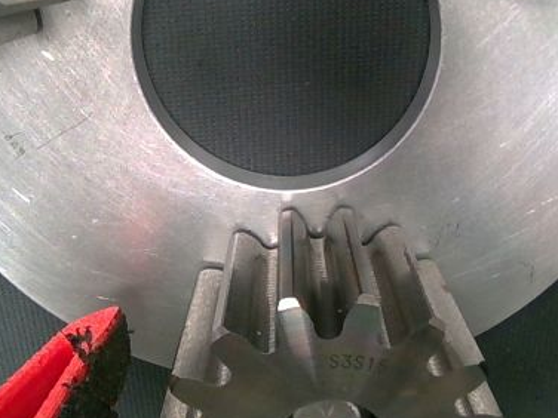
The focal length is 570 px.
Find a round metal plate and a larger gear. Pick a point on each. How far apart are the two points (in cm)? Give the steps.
Round metal plate: at (36, 138), depth ≈ 9.6 cm
Larger gear: at (330, 397), depth ≈ 8.3 cm
Offset in the image plane ≈ 6.2 cm
Depth offset = 9.6 - 8.3 = 1.3 cm
Distance = sqrt(offset in the image plane^2 + depth offset^2) = sqrt(6.2^2 + 1.3^2) = 6.3 cm
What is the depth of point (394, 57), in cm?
10.0
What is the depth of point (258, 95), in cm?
10.1
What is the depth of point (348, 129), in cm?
10.4
